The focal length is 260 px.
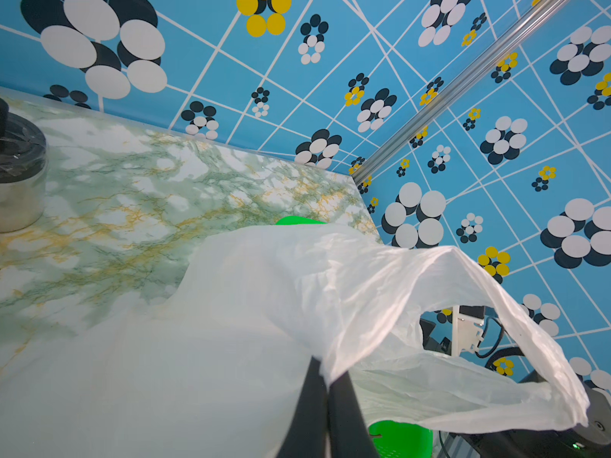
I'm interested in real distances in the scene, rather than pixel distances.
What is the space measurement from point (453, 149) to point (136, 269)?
0.790 m

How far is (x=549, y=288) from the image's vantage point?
1.850 feet

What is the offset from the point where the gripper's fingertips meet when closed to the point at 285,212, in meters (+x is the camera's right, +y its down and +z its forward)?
(-0.048, -0.084, 0.498)

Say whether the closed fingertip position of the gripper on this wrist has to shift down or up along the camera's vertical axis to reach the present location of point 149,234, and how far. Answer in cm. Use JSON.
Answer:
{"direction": "up", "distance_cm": 3.9}

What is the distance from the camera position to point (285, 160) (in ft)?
2.399

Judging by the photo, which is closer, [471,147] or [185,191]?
[185,191]

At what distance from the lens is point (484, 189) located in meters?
0.656

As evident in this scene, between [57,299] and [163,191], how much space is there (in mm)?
186

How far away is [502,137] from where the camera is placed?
2.046 ft

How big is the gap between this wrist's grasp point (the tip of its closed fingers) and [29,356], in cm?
32.9

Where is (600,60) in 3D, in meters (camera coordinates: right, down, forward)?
(0.647, -0.345, 0.487)

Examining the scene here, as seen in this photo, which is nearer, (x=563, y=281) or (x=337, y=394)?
(x=337, y=394)

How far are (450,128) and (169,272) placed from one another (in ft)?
2.557

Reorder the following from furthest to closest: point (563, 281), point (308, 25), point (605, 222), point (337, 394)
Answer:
point (563, 281) → point (605, 222) → point (308, 25) → point (337, 394)

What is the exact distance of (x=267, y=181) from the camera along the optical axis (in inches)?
23.80

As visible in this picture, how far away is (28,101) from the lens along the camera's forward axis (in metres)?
0.379

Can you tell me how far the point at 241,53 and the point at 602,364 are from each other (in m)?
0.922

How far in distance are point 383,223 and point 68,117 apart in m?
0.794

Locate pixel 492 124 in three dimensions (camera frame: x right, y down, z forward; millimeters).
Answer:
(505, -263, 637)

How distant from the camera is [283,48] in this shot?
0.464 meters

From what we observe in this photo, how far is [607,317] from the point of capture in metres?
0.496

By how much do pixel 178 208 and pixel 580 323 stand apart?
845 mm

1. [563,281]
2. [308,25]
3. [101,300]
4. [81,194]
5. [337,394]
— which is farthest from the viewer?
[563,281]

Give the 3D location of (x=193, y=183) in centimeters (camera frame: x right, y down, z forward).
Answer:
(-20.0, -8.0, 47.8)

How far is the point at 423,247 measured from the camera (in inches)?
30.54

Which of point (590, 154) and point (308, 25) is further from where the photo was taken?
point (590, 154)

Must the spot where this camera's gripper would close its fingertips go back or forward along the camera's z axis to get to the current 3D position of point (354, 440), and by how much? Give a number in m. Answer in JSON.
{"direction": "back", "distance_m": 0.037}
